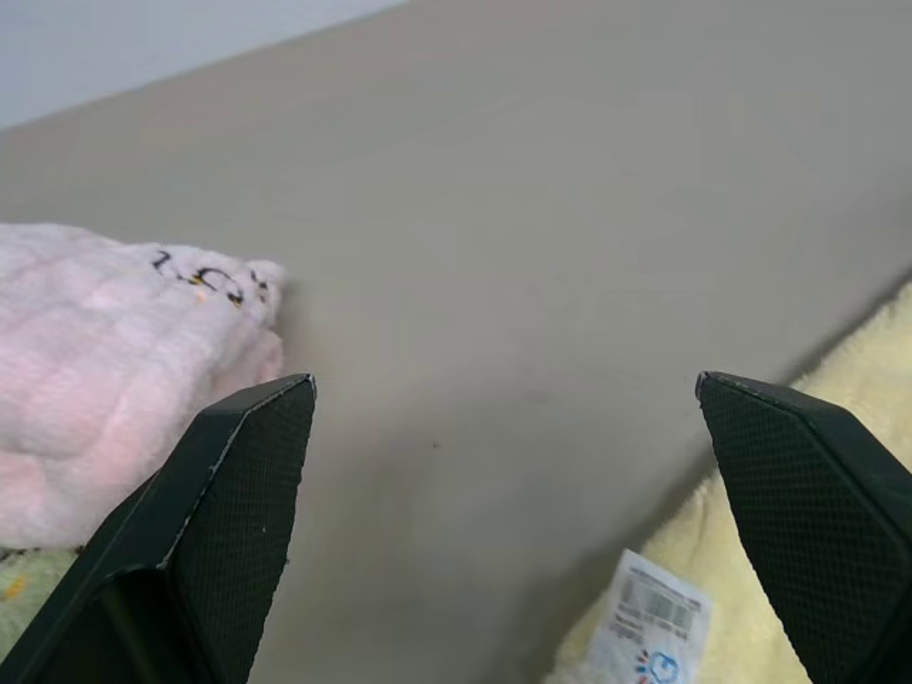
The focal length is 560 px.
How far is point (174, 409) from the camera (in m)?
0.140
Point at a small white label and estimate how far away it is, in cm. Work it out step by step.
Position in the image: (650, 634)
Opposite edges: (605, 610), (704, 642)
Size in the image = sqrt((704 - 605)^2 + (642 - 610)^2) = 104 px
Real size: about 2.4 cm
Distance = focal length * real size / size in the image = 560 * 2.4 / 104 = 12.9 cm
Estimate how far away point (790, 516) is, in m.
0.076
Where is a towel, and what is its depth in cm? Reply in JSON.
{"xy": [124, 338], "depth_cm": 13.8}
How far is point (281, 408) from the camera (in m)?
0.090
